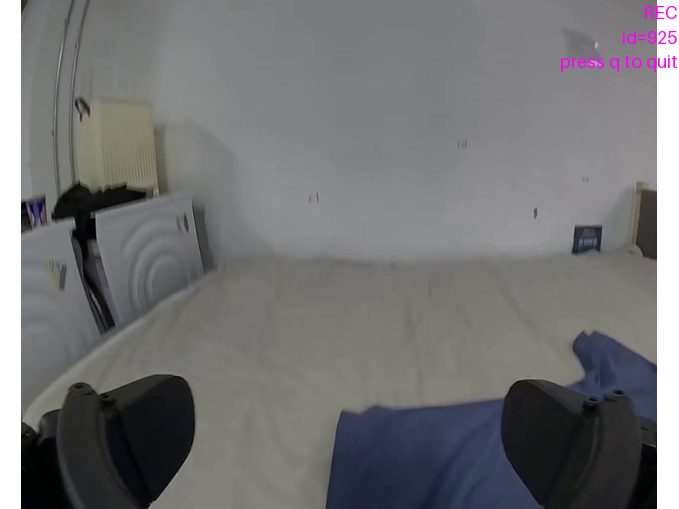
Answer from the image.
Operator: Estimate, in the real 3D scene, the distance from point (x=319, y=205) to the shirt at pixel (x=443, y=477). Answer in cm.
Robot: About 109.1 centimeters.
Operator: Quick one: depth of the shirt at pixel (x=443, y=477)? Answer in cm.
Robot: About 27.2 centimeters.
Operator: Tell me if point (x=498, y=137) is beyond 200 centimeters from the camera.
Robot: No.
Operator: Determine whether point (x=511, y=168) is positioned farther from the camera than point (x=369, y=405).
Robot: Yes.
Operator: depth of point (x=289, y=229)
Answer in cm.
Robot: About 128.2 centimeters.
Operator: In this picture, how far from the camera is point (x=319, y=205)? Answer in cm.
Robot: About 121.6 centimeters.
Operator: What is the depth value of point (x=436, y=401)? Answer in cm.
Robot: About 40.6 centimeters.
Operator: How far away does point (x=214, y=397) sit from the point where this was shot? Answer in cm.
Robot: About 44.1 centimeters.
